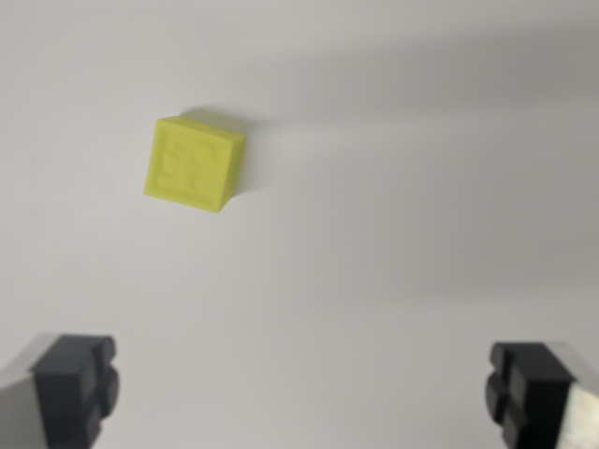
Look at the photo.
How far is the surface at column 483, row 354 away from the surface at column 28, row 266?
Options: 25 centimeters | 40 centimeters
40 centimeters
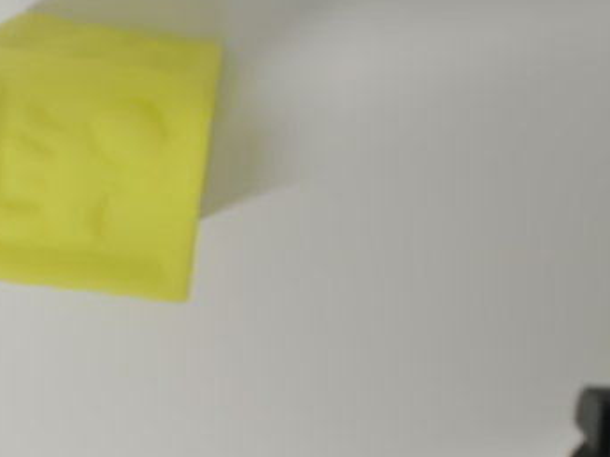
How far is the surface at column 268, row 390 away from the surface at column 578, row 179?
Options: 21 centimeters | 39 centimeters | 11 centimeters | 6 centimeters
11 centimeters
